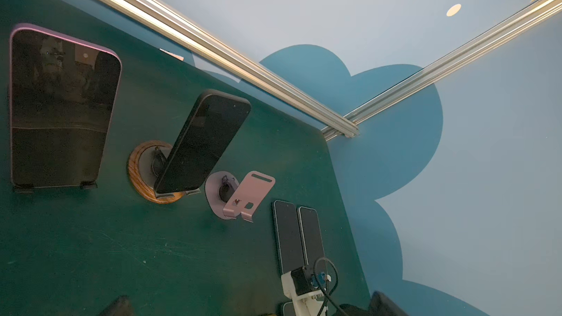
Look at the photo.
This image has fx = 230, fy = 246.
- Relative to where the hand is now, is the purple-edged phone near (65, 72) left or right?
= left
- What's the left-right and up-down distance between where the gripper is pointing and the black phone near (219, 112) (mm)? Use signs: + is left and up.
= 30, 27
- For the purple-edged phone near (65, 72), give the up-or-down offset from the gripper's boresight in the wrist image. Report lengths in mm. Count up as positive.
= 70
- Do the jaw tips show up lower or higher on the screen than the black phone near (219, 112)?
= lower
